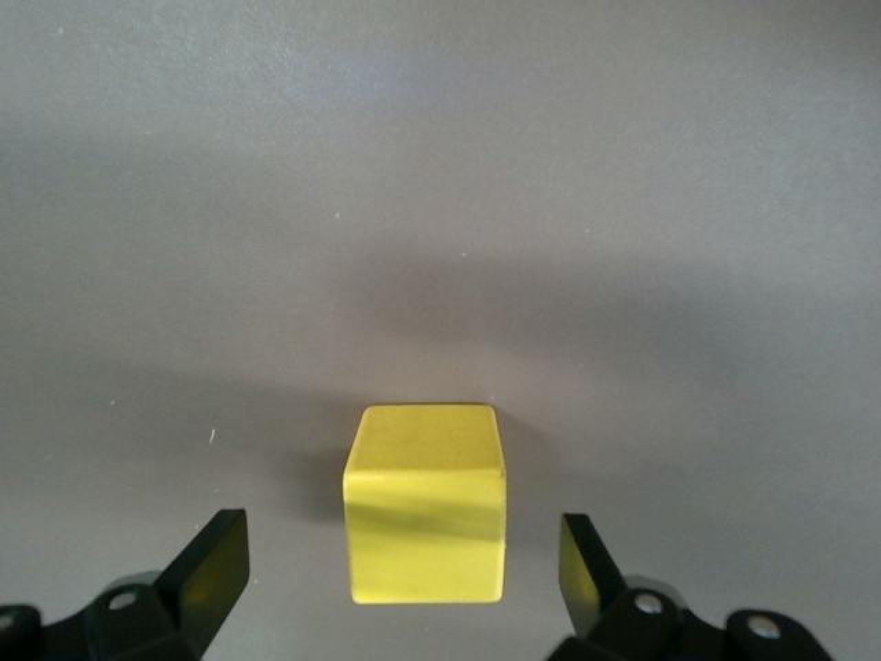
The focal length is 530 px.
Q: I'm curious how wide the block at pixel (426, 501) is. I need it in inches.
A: approximately 1.9 in
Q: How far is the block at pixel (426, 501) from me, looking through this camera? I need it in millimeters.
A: approximately 162 mm
